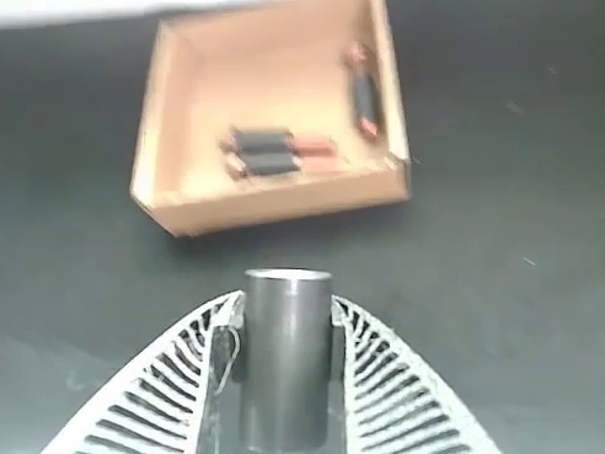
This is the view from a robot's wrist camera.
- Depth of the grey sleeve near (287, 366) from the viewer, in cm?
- 11.9 centimetres
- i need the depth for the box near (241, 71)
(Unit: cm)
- 43.3 centimetres
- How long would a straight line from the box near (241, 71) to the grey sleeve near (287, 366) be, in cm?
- 35.1 centimetres
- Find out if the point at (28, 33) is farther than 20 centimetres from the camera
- Yes
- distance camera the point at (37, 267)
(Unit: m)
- 0.405 metres
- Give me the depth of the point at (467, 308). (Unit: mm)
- 295 millimetres
